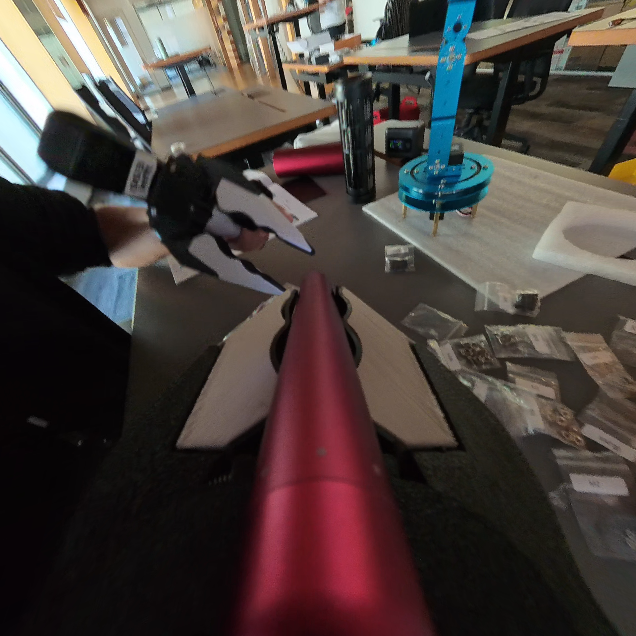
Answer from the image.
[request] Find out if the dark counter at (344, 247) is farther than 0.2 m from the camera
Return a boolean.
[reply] true
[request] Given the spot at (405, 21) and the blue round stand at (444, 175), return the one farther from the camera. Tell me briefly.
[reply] The spot at (405, 21) is the farther one.
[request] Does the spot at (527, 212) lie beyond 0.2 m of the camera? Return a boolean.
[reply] true
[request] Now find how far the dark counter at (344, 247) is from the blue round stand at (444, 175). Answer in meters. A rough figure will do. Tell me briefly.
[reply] Estimated: 0.16 m.
